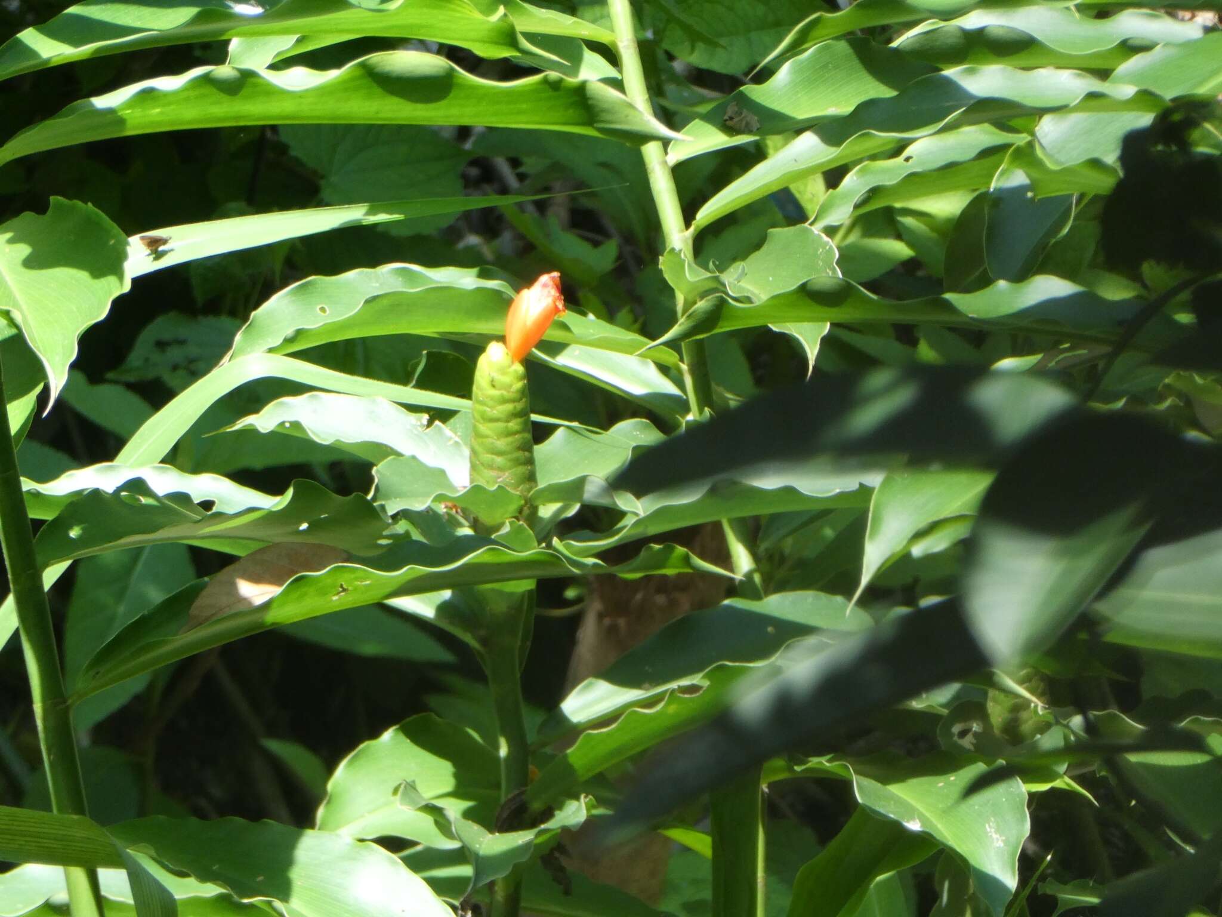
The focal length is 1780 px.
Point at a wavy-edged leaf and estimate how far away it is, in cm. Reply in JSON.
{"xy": [357, 590], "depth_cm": 76.8}
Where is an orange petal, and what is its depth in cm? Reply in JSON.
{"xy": [531, 314], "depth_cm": 81.7}
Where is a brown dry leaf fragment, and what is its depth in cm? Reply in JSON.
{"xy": [259, 578], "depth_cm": 86.1}
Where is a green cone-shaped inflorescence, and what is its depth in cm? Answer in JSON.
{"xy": [501, 425], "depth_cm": 80.1}
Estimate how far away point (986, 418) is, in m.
0.47
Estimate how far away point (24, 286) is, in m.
0.75
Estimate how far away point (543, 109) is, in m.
0.77
